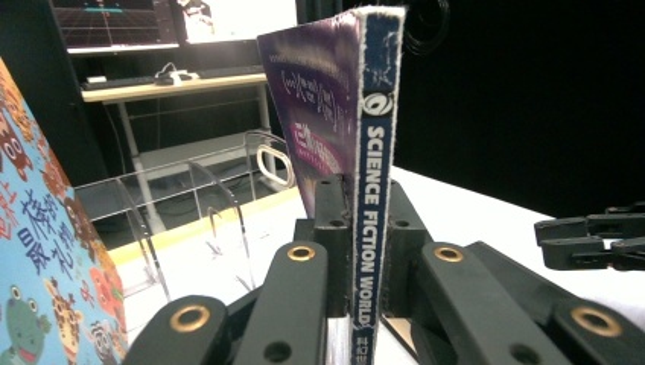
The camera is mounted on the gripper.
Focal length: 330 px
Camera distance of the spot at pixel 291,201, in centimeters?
48.3

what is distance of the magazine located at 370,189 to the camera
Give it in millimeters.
70

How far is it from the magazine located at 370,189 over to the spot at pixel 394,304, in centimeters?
3.5

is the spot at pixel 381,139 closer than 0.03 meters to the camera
No.

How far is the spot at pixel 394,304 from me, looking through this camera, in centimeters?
8.6

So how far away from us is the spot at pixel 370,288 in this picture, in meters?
0.080

